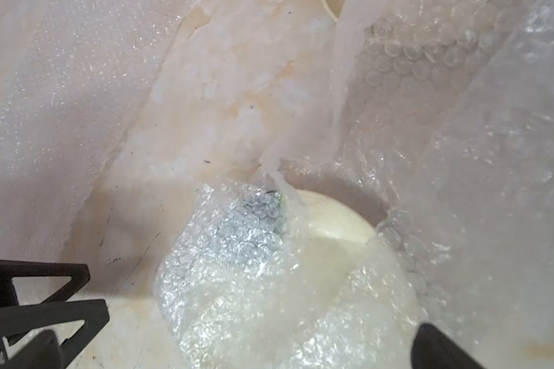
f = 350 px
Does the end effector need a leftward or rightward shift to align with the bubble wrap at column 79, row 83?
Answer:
Left
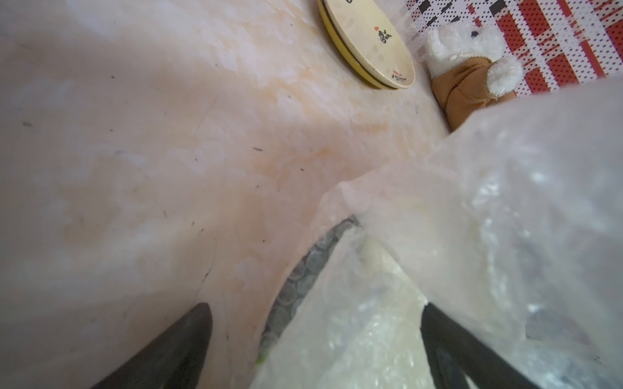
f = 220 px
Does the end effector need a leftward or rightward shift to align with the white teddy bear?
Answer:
Right
